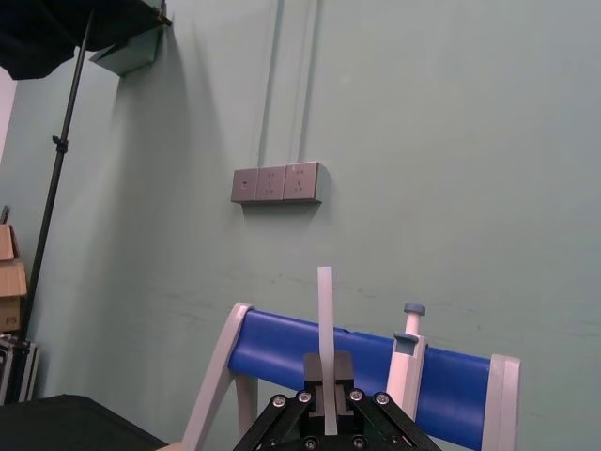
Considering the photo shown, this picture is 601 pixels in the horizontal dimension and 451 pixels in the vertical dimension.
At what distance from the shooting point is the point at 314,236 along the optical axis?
857mm

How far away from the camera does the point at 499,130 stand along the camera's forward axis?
666 mm

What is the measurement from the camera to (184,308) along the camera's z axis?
1.072 m

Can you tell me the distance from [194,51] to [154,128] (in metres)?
0.305

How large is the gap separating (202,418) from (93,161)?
1.514 metres

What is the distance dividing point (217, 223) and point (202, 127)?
0.338 meters

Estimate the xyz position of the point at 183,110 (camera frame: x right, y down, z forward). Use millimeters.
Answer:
(-409, -410, 1247)

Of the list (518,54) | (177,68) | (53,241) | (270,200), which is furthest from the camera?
(53,241)

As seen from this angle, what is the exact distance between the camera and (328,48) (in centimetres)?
93.1

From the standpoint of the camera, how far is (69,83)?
1.919 meters

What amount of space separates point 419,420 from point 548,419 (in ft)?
1.310

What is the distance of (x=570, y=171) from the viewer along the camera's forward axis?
0.594 metres

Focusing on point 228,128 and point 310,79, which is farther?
point 228,128

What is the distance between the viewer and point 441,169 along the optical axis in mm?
713

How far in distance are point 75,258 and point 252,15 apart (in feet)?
3.832

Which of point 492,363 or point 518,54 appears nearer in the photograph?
point 492,363

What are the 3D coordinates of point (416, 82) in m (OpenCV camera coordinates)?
(0.236, -0.315, 0.775)

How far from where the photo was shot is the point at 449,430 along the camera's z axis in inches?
11.29

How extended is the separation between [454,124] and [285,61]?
1.697 ft

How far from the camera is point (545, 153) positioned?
24.34 inches

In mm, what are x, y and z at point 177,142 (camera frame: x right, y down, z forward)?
(-422, -298, 1233)

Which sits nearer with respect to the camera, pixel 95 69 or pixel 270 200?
pixel 270 200

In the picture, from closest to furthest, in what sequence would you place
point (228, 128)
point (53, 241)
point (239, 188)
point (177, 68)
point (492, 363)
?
point (492, 363)
point (239, 188)
point (228, 128)
point (177, 68)
point (53, 241)
